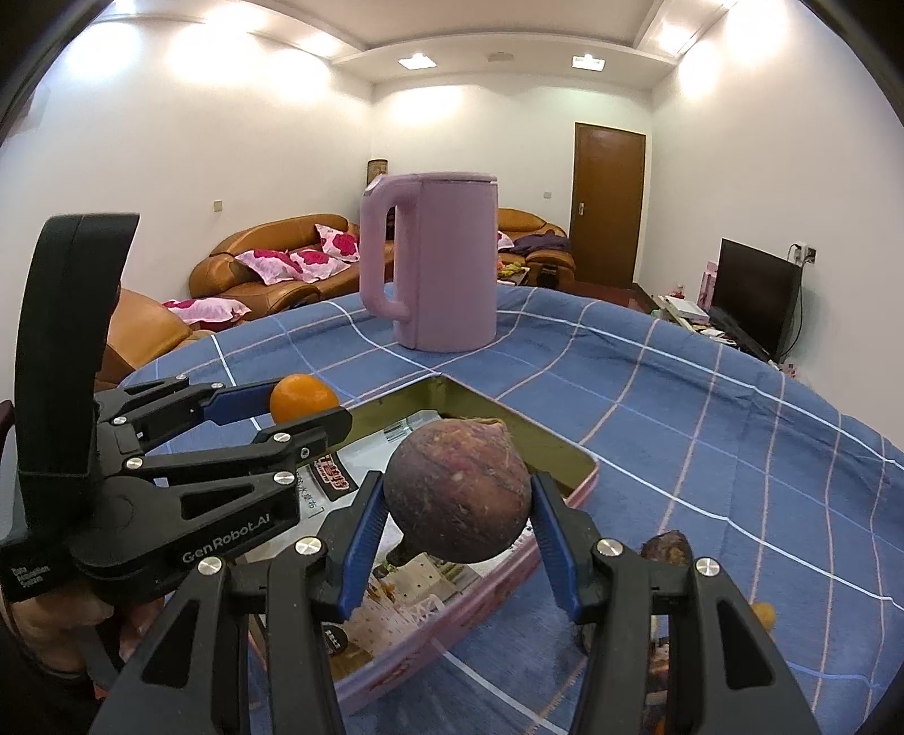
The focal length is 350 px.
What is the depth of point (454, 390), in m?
0.27
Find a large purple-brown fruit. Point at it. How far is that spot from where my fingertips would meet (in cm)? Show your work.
Where the fingertips would meet: pixel (458, 485), depth: about 12.9 cm
Large purple-brown fruit: pixel (456, 483), depth: about 9.3 cm
Ahead = object depth - fingertip depth = 9.3 - 12.9 = -3.6 cm
Right of the fingertips: about -0.1 cm
Down from the fingertips: about -1.1 cm
Distance = sqrt(ahead^2 + right^2 + down^2) = sqrt((-3.6)^2 + (-0.1)^2 + (-1.1)^2) = 3.8 cm
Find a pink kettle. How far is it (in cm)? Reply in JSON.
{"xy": [447, 215], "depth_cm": 34.2}
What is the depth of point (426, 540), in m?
0.10
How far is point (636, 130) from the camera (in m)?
2.86
